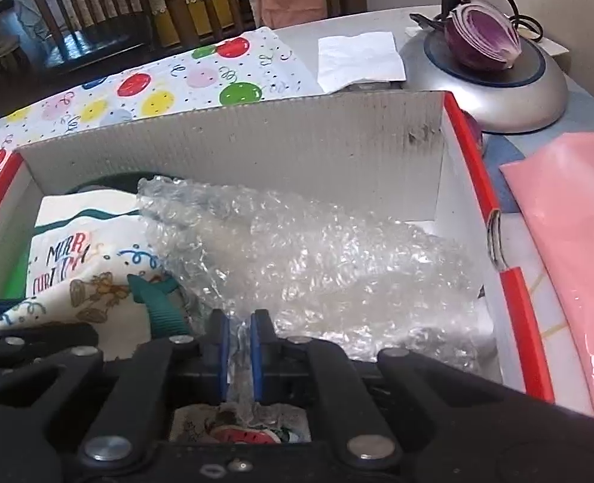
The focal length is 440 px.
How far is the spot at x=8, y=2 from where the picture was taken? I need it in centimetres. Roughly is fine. 239 centimetres
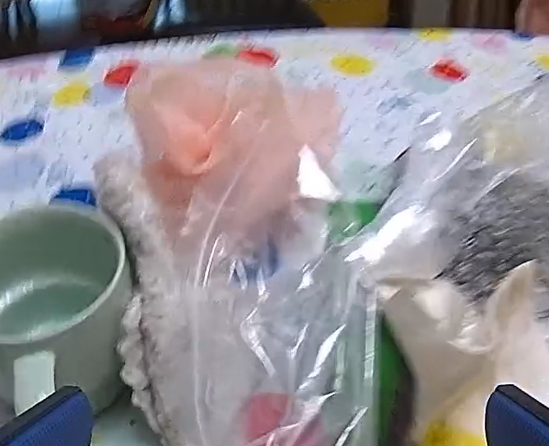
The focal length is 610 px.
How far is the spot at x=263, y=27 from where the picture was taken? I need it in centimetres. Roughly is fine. 154 centimetres
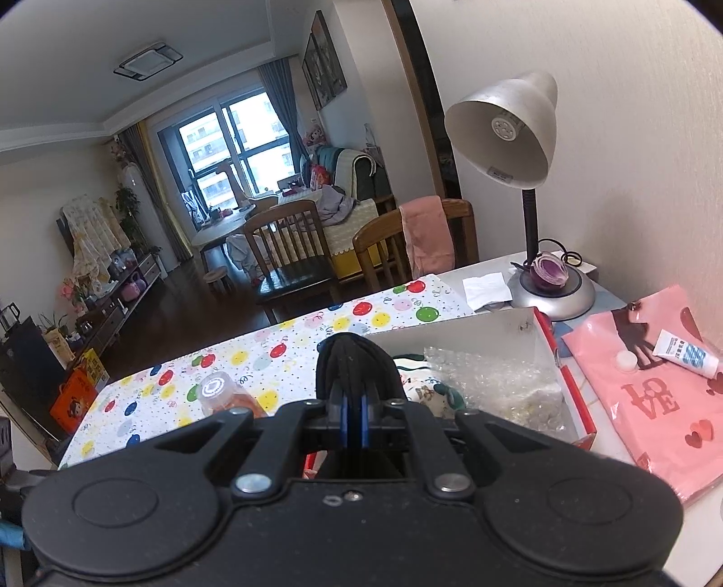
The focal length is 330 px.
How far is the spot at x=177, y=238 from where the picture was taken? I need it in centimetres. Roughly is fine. 441 centimetres
